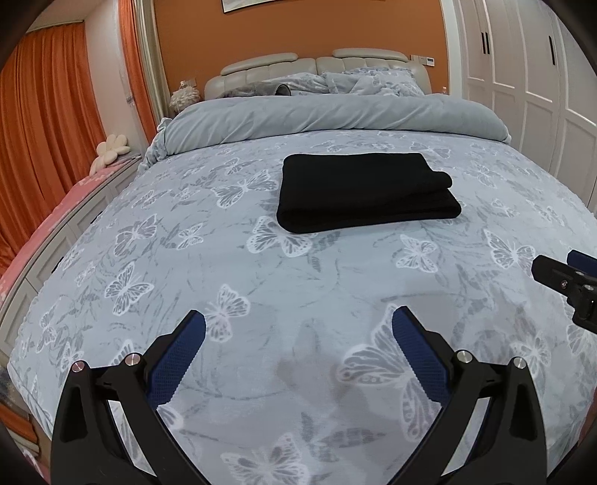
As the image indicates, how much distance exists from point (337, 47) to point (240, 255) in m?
1.986

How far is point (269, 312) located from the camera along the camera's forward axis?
0.244 m

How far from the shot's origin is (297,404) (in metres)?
0.162

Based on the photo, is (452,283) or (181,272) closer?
(452,283)

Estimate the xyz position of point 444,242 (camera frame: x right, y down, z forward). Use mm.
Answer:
(210, 0, 281)

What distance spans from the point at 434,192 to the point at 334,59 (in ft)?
5.639

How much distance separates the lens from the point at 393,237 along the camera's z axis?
306 mm

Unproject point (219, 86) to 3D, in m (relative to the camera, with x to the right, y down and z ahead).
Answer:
(-0.627, -1.260, 1.464)

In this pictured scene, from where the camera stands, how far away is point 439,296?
0.722 feet

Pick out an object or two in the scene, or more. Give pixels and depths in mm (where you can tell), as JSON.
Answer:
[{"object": "pink bench", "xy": [65, 207]}, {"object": "rolled grey duvet", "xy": [335, 115], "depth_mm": 800}, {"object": "padded headboard", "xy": [298, 65], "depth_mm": 1400}, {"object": "black pants", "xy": [366, 192], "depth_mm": 321}, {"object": "butterfly-print bedspread", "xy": [261, 283], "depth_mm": 278}]

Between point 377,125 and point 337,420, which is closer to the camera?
point 337,420

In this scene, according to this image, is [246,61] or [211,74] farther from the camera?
[211,74]

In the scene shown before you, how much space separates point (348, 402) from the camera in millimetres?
158

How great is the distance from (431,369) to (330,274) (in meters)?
0.207

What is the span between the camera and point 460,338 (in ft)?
0.573

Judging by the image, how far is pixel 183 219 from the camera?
43.4 cm

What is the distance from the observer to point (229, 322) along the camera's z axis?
0.779ft

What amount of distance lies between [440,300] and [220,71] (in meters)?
2.283
